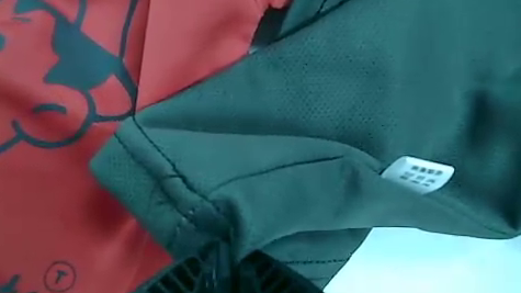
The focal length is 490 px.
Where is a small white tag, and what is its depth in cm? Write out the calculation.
Location: (418, 172)
Endpoints: (386, 168), (448, 182)
Size in the image = √((448 - 386)² + (182 - 168)²) = 64 px
True size ≈ 2.2 cm
Distance from the camera = focal length × true size / size in the image = 490 × 2.2 / 64 = 16.8 cm
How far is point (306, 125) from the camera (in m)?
0.15
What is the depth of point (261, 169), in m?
0.14
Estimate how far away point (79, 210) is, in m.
0.17
